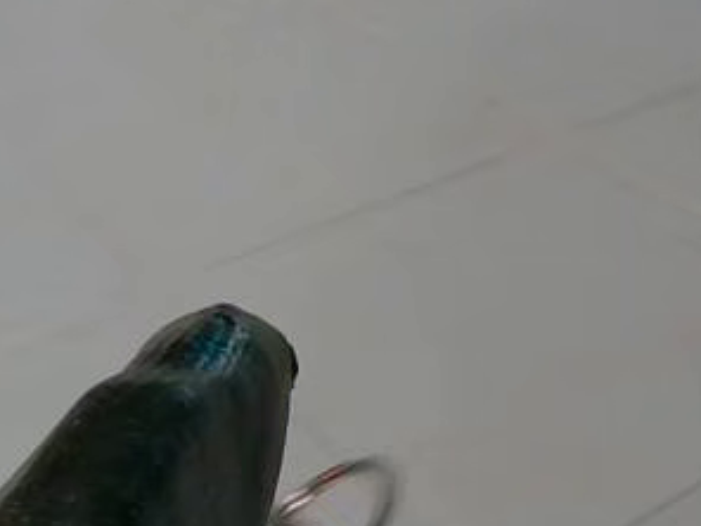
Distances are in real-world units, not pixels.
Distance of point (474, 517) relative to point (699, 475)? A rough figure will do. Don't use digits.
four centimetres
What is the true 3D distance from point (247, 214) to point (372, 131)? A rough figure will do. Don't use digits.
five centimetres
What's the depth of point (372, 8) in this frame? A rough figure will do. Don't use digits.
thirty-four centimetres
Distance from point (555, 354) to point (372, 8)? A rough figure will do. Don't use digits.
eighteen centimetres
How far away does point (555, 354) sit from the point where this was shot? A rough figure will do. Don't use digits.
twenty centimetres
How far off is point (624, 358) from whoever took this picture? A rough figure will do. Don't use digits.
twenty centimetres
